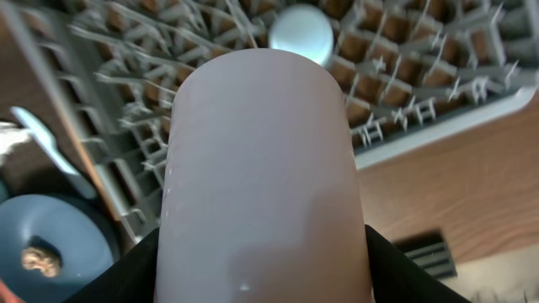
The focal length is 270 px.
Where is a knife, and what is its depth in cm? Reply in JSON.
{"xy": [42, 135], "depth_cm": 40.3}
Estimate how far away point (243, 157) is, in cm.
7.2
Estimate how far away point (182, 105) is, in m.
0.09
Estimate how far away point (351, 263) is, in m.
0.07
